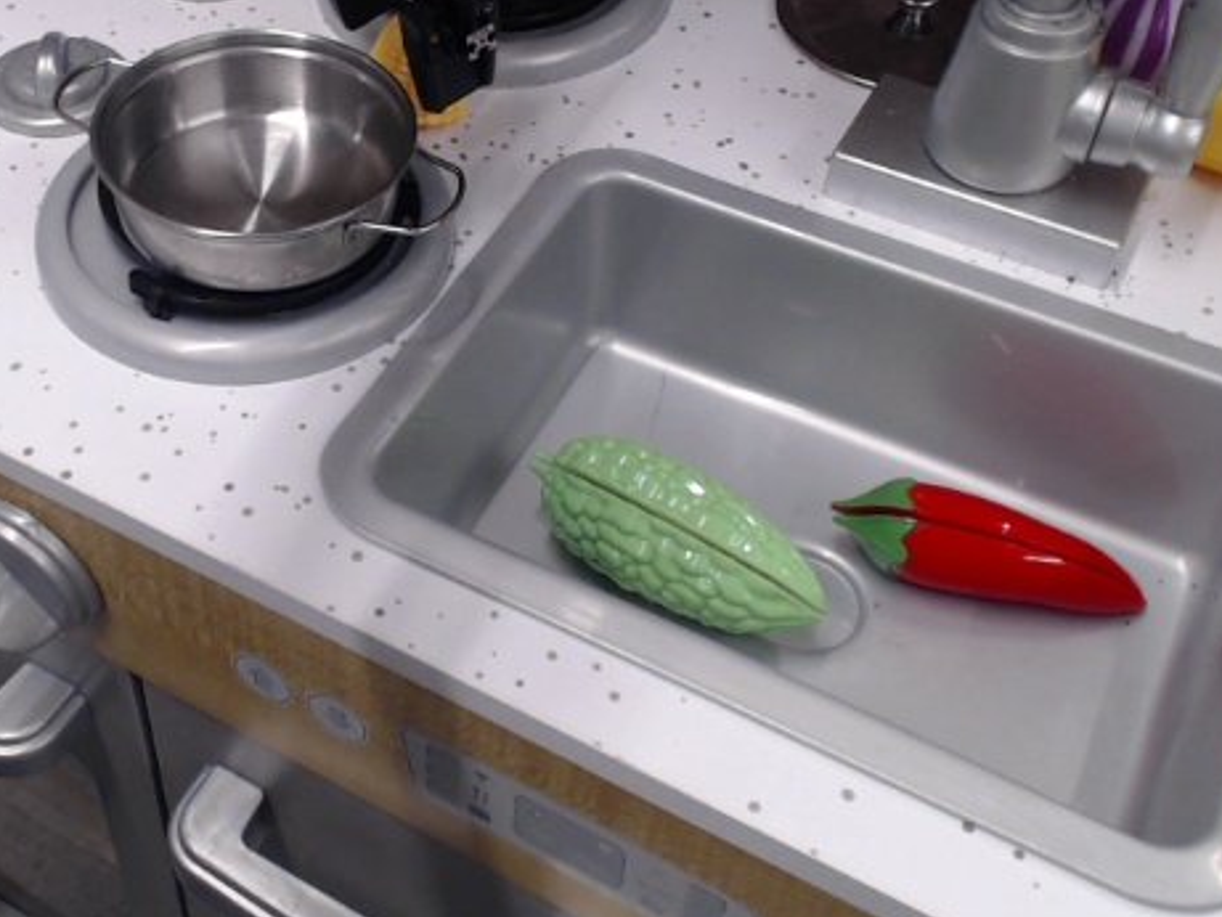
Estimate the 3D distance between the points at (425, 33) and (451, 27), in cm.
0.8
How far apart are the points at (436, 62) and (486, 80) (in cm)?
3.5
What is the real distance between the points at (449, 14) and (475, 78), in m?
0.045
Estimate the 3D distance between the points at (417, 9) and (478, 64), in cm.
4.2
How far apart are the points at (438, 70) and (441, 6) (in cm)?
2.4
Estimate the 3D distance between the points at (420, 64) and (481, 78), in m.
0.035
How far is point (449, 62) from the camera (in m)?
0.520
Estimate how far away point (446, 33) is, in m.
0.496
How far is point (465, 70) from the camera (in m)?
0.527
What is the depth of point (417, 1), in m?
0.501
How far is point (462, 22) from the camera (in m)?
0.488
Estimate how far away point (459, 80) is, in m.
0.529
